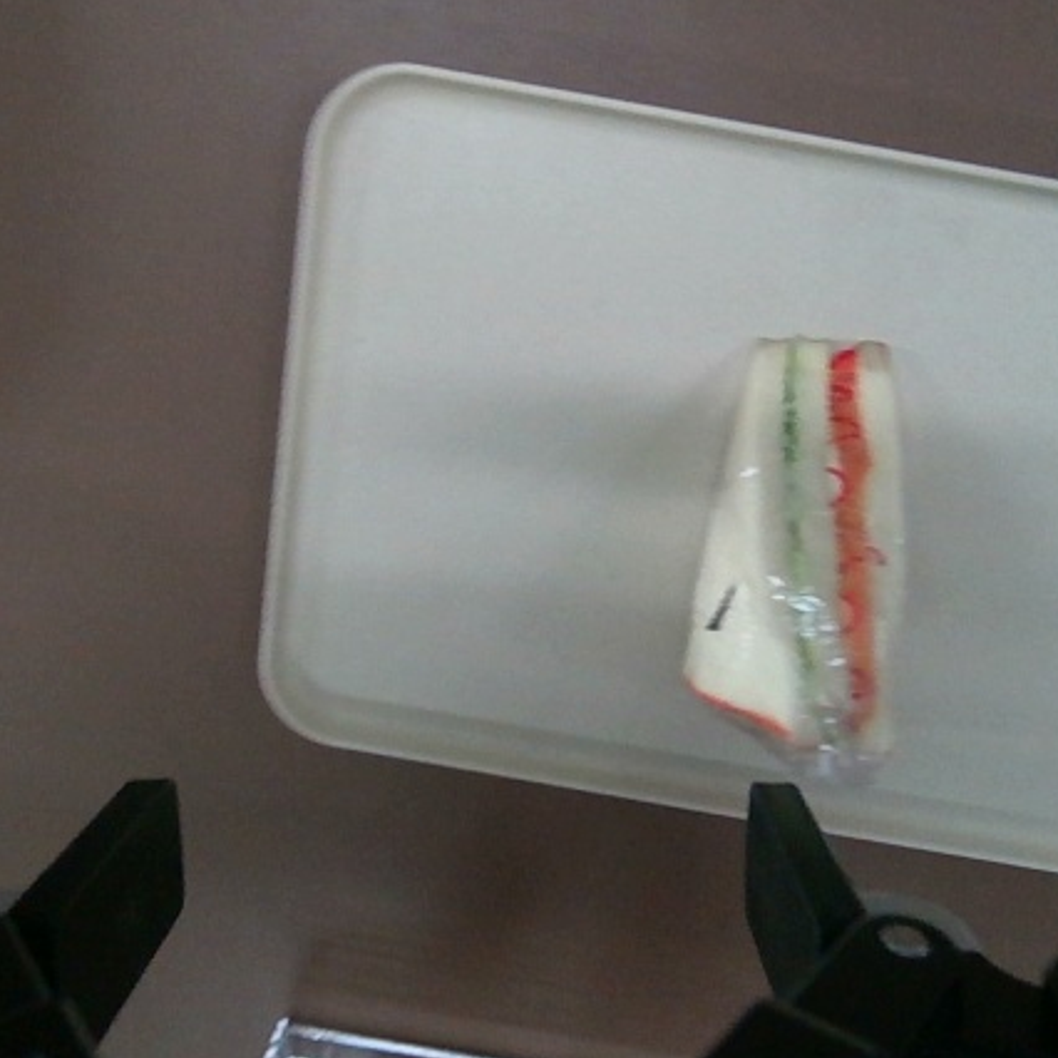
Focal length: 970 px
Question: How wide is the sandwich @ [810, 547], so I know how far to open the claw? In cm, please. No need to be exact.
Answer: 7

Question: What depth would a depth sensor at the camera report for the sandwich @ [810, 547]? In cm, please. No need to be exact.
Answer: 31

